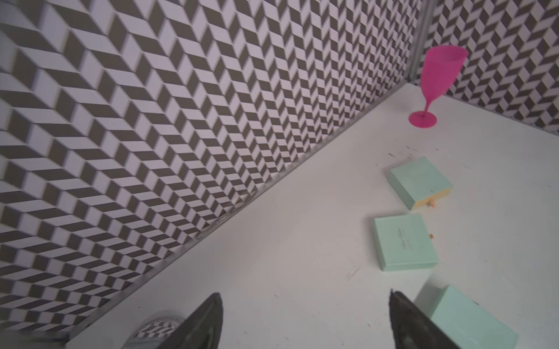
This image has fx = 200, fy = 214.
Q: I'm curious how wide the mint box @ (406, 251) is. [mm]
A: Around 93 millimetres across.
